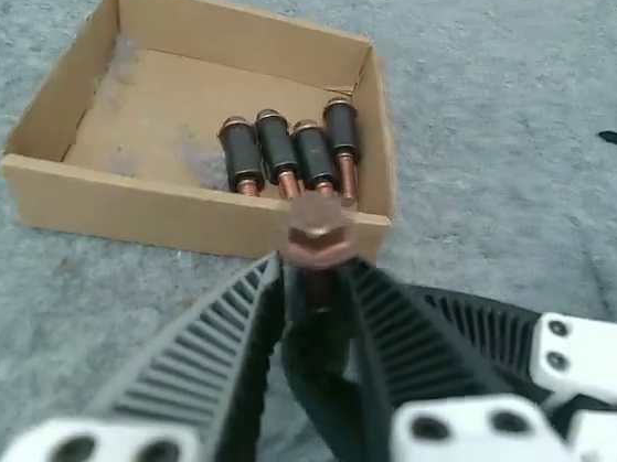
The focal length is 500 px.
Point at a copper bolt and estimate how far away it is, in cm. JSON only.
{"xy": [317, 236], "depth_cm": 11.6}
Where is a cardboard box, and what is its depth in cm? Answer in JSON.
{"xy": [104, 147], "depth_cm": 26.8}
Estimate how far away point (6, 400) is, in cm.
17.5
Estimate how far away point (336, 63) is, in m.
0.336
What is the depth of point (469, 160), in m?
0.326
